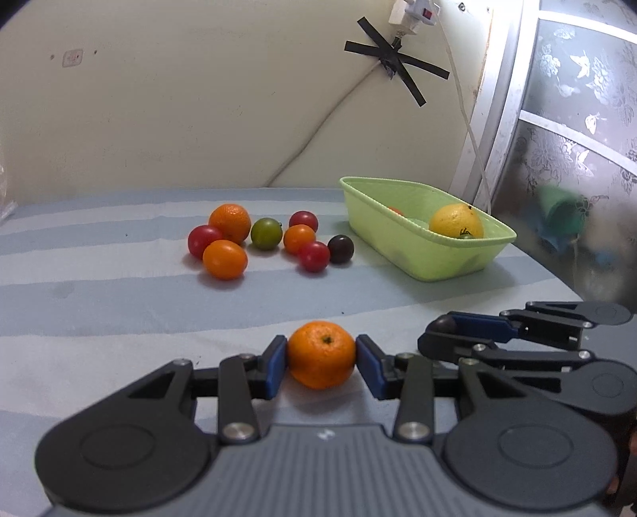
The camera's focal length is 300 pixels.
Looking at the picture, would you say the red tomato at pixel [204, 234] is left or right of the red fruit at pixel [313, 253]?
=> Left.
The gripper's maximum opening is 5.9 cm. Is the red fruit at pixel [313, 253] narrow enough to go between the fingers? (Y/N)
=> Y.
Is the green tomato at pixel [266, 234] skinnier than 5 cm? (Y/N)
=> Y.
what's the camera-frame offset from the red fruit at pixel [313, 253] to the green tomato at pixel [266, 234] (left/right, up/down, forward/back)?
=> Left: 4.0 cm, up: 1.8 cm, forward: 1.4 cm.
